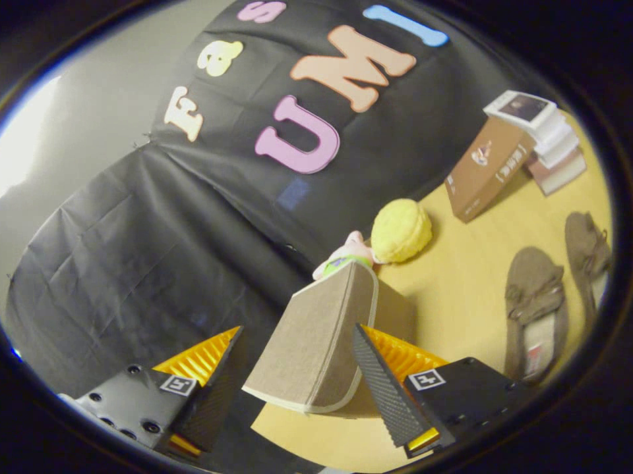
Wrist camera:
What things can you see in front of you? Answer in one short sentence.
I can see a fabric box, a round yellow object, a pink toy, some boxes, a pair of shoes and large letters on a black cloth.
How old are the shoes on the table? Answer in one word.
Unknown
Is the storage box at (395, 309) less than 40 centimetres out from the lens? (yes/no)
yes
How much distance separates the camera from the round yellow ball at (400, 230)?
44.8 centimetres
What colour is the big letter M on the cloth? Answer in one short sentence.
The letter M is orange.
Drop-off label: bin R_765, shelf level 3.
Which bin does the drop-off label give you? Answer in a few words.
Bin R_765
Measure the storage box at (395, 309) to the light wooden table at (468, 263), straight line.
17.6 centimetres
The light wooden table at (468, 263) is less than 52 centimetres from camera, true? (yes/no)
yes
